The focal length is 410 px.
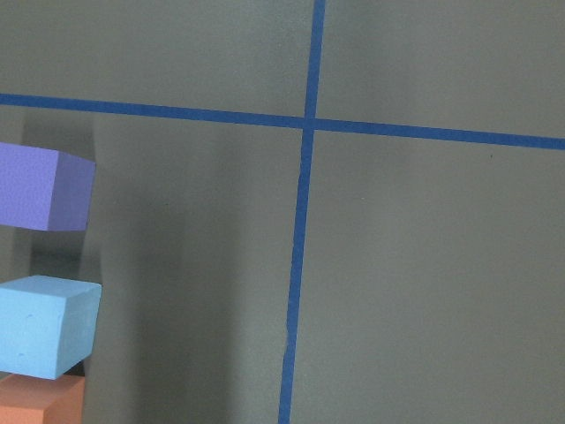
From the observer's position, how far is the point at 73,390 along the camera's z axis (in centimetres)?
34.0

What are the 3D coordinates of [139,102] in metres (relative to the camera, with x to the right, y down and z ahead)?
(-0.126, -0.096, 0.360)

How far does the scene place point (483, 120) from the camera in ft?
1.18

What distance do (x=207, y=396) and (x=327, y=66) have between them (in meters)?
0.31

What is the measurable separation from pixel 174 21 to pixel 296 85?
12.2 centimetres

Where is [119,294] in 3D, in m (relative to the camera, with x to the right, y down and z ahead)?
(-0.143, 0.074, 0.358)

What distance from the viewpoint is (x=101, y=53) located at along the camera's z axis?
0.36m

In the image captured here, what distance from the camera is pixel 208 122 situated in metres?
0.36

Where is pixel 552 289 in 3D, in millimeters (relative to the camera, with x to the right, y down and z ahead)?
(236, 69, 355)

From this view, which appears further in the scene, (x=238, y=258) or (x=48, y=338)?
(x=238, y=258)

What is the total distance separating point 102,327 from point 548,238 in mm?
399

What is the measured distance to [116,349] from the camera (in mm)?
357

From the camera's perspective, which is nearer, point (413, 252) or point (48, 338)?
point (48, 338)

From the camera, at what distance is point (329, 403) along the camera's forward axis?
35.5cm

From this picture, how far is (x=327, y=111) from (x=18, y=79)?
27.6 centimetres

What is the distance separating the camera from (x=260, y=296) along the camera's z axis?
35.7 centimetres

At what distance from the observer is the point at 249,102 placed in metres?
0.36

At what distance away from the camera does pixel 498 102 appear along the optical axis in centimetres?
35.9

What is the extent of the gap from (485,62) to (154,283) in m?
0.35

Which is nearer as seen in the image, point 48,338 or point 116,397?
point 48,338

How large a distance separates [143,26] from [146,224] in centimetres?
17.6
